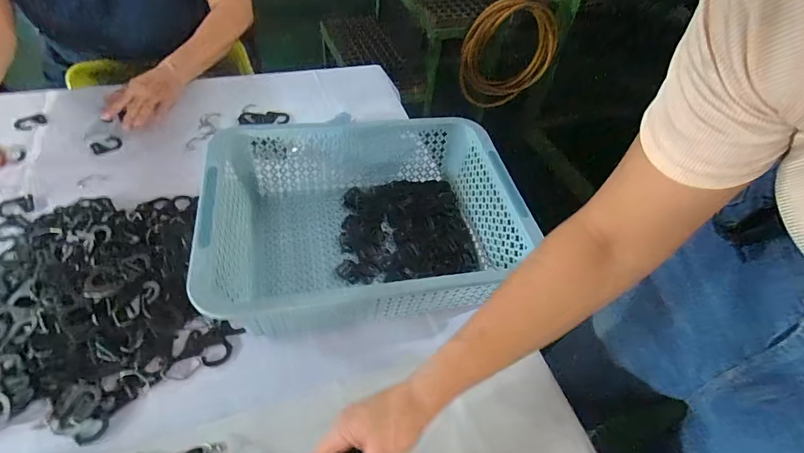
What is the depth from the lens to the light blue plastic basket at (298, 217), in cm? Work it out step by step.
Opposite edges: (188, 270), (543, 235)
Physical span across the line of sight ≈ 47.6 cm
Span in pixels = √((543 - 188)² + (270 - 235)²) = 357 px
Focal length ≈ 410 px
Depth = focal length × physical span / span in pixels = 410 × 47.6 / 357 = 54.7 cm
